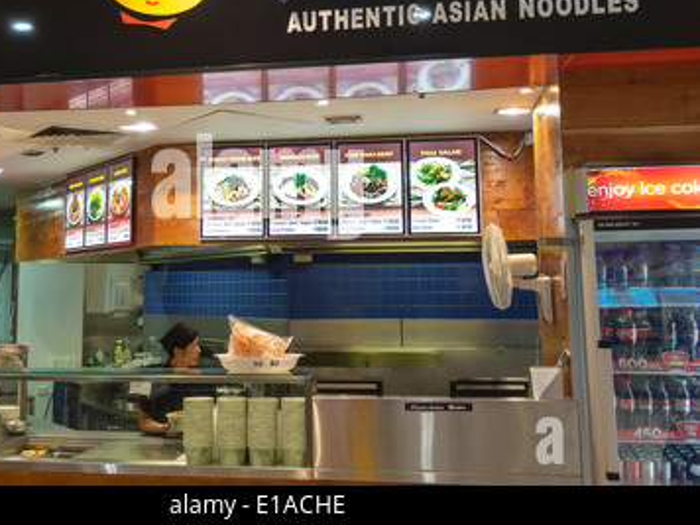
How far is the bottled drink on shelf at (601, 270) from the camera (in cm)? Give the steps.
Edges: (601, 252), (603, 288)
True span ≈ 14.9 cm
Span in the image = √((603 - 601)² + (288 - 252)²) = 36 px
Focal length ≈ 760 px
Distance = focal length × true span / span in the image = 760 × 14.9 / 36 = 314.6 cm
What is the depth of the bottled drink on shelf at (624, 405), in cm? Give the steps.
Edges: (624, 376), (626, 427)
True span ≈ 21.4 cm
Span in the image = √((626 - 624)² + (427 - 376)²) = 51 px
Distance = focal length × true span / span in the image = 760 × 21.4 / 51 = 318.9 cm
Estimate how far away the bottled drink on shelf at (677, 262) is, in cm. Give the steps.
Edges: (672, 243), (677, 287)
True span ≈ 18.3 cm
Span in the image = √((677 - 672)² + (287 - 243)²) = 44 px
Distance = focal length × true span / span in the image = 760 × 18.3 / 44 = 316.1 cm
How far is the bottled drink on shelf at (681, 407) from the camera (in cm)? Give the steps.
Edges: (679, 379), (678, 428)
True span ≈ 19.8 cm
Span in the image = √((679 - 678)² + (428 - 379)²) = 49 px
Distance = focal length × true span / span in the image = 760 × 19.8 / 49 = 307.1 cm
